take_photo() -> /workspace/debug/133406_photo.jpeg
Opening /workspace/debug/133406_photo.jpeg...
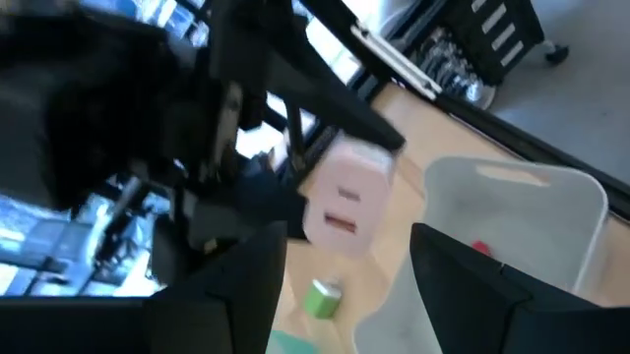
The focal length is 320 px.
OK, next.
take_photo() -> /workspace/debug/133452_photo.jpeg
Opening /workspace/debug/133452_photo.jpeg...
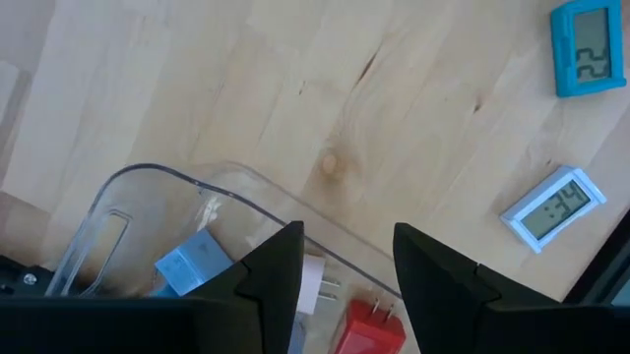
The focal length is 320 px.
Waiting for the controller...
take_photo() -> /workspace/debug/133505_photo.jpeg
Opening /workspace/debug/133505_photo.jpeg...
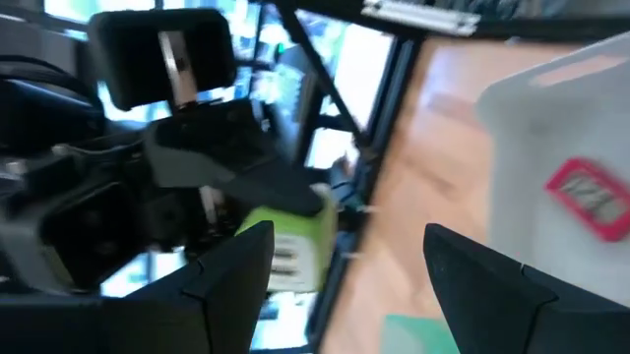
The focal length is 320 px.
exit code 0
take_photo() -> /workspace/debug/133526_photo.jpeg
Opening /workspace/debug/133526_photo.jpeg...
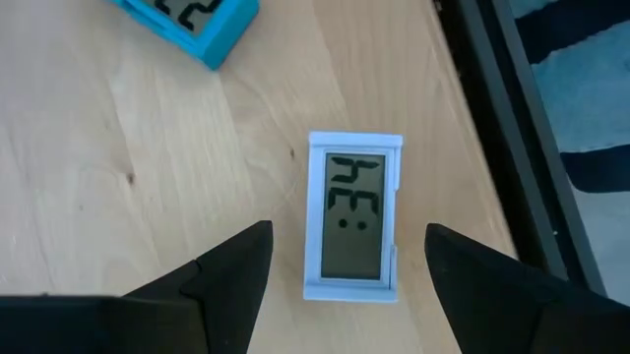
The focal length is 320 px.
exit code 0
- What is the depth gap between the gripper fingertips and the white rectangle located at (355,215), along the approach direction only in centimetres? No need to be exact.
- About 1 cm.
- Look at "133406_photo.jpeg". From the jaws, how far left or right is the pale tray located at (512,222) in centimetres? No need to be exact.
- Right by 17 cm.
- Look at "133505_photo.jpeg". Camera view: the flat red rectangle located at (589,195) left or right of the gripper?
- Right.
